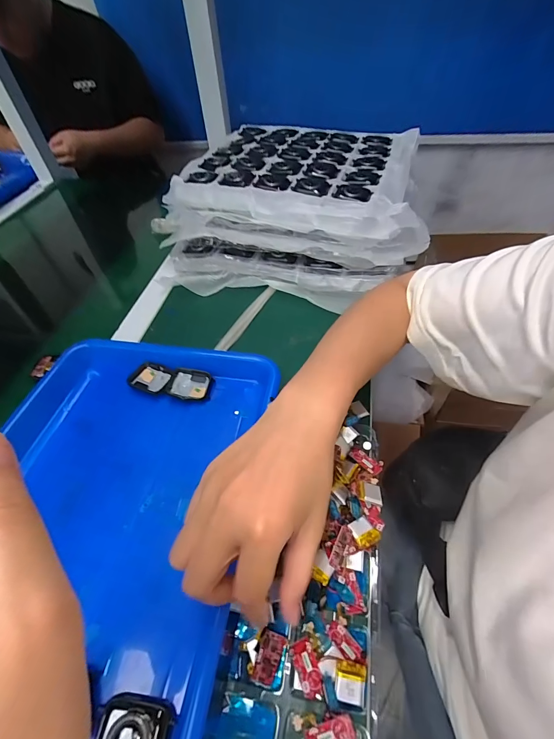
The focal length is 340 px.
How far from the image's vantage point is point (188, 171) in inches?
19.00

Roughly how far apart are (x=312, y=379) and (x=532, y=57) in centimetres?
68.5

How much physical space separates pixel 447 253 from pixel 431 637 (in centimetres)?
84.8

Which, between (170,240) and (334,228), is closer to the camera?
(334,228)

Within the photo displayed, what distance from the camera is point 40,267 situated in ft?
4.754

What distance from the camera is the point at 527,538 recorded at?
8.64 inches

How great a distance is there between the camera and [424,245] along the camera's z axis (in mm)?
420

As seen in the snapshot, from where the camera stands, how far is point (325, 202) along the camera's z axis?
40.7 centimetres

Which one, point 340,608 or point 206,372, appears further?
point 206,372

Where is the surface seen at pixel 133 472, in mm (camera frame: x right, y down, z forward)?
(-127, 91, 298)

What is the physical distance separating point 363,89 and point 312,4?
20.8 cm

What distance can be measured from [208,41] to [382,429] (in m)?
0.811

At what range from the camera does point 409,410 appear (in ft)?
2.659

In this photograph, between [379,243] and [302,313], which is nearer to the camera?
[379,243]

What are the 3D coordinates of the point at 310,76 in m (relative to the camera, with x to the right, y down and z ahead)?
(0.051, -0.446, 0.513)

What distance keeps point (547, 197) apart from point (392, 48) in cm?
80.5

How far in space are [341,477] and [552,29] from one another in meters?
0.718

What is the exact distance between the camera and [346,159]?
1.514 ft

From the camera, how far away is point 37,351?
1787mm

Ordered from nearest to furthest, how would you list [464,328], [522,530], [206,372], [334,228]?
[522,530], [464,328], [206,372], [334,228]

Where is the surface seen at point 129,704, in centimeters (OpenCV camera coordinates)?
(-8.8, 20.1, 20.2)

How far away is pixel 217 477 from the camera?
20.5 centimetres

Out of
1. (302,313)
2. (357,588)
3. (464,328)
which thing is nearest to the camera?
(357,588)
